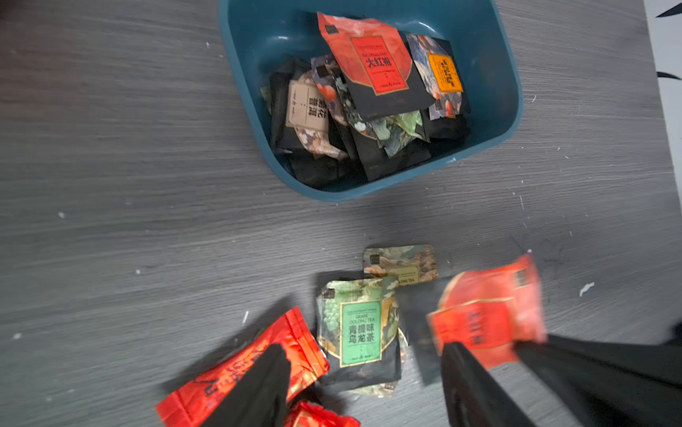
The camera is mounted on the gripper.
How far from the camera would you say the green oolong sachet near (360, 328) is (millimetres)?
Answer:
231 millimetres
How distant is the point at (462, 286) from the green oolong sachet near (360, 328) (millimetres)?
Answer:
110 millimetres
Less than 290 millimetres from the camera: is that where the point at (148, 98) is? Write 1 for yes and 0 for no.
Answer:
1
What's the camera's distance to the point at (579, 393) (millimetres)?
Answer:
142 millimetres
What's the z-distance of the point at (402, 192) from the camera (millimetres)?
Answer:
267 millimetres
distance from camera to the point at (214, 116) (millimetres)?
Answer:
224 millimetres
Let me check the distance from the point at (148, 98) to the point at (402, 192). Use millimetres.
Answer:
226 millimetres
